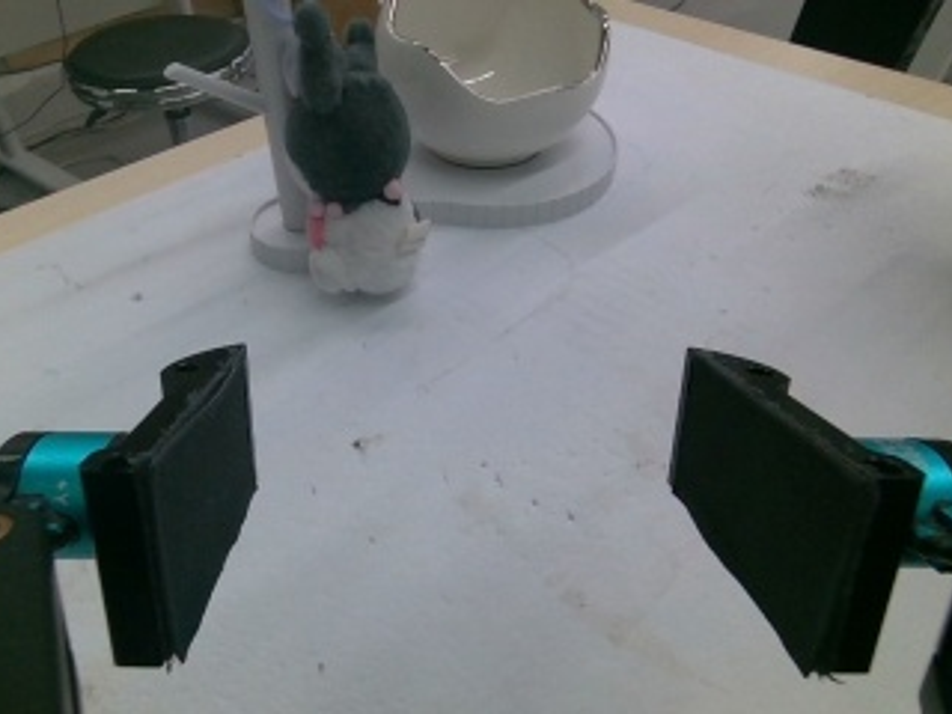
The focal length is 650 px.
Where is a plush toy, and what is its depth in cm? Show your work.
Position in the image: (346, 138)
Edges: (292, 159), (409, 136)
Size in the image = sqrt((409 - 292)**2 + (159 - 136)**2) = 119 px
Actual size ~ 5.3 cm
Depth = focal length * actual size / size in the image = 650 * 5.3 / 119 = 28.9 cm
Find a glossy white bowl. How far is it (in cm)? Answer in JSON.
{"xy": [492, 63], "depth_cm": 41.9}
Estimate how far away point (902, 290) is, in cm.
32.8
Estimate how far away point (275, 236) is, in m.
0.349
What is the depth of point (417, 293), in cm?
33.3
